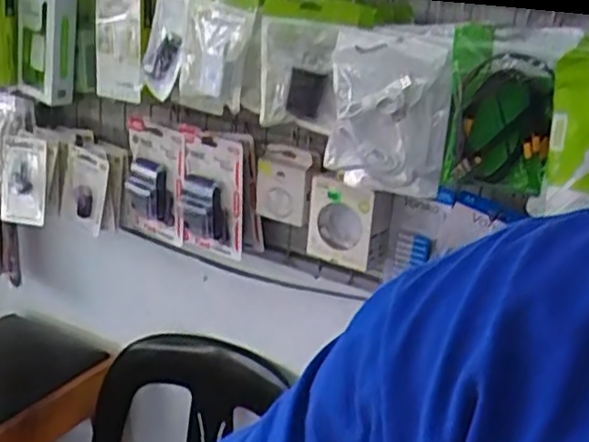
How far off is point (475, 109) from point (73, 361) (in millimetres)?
981

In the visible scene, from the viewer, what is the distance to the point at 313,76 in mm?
810

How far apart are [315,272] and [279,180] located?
0.543 feet

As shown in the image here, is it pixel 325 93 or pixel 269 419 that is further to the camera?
pixel 325 93

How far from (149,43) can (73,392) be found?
0.67 m

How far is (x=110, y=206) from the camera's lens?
3.862 ft

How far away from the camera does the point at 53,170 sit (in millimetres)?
1227

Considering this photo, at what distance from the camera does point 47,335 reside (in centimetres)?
139.3

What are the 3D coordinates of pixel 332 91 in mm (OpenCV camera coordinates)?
(42, -140, 776)

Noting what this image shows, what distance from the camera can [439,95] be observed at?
77.1cm

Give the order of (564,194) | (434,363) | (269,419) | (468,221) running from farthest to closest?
(468,221), (564,194), (269,419), (434,363)

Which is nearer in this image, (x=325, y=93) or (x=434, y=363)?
(x=434, y=363)

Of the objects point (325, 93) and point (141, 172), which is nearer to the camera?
point (325, 93)

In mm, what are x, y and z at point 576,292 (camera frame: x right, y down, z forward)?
(93, 24, 233)

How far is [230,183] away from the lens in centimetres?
105.6

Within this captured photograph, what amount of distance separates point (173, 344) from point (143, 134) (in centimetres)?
39.4

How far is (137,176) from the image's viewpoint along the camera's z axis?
3.719 feet

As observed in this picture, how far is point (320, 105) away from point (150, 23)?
0.22m

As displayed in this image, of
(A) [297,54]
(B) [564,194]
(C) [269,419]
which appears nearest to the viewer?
(C) [269,419]

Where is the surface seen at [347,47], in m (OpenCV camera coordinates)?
(0.056, -0.182, 0.754)

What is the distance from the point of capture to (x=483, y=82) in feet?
2.39

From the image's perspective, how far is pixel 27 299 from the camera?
4.834ft

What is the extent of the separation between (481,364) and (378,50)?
0.57 metres
